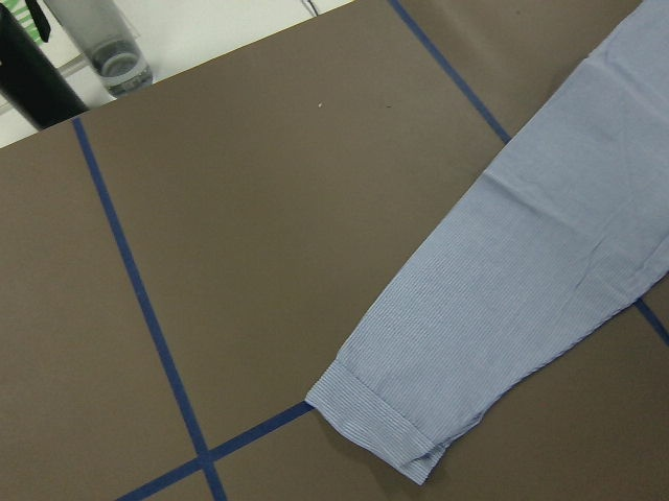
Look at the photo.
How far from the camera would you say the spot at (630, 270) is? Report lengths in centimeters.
41.5 cm or so.
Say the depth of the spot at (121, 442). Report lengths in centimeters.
40.3 cm from the camera.
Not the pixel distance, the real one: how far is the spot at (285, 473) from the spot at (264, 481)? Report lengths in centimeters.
Around 1.8 cm, point to point.
